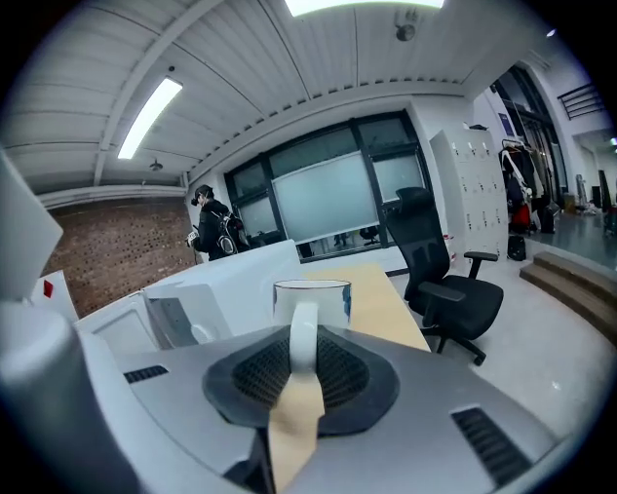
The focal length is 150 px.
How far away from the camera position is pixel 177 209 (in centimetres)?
260.2

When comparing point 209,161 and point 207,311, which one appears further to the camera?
point 209,161

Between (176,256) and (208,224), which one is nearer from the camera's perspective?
(208,224)

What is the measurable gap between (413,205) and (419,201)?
0.219ft

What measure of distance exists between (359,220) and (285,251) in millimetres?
2344

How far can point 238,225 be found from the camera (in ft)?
4.717

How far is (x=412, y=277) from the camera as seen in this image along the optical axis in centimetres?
83.9

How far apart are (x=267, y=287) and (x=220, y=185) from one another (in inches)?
125.81

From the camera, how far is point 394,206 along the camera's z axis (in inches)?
88.64

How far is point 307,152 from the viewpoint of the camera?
2466mm

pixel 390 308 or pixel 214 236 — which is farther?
pixel 214 236

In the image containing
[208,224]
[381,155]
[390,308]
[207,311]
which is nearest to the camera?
[207,311]

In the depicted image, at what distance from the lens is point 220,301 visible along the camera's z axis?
169 mm

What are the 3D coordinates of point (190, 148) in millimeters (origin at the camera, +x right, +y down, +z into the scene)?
(-2015, -1734, 1892)

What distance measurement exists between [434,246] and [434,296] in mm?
525

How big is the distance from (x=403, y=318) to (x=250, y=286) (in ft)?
1.329

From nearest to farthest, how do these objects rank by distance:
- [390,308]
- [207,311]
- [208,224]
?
1. [207,311]
2. [390,308]
3. [208,224]

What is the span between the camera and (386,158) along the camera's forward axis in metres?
2.143

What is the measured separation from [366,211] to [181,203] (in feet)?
12.792

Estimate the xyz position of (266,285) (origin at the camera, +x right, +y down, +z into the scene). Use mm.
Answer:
(-81, 73, 273)

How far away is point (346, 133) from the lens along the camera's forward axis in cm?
225.2

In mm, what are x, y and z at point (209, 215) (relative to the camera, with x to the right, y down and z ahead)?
(-953, -310, 1256)

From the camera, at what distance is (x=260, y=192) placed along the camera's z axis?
8.899 feet
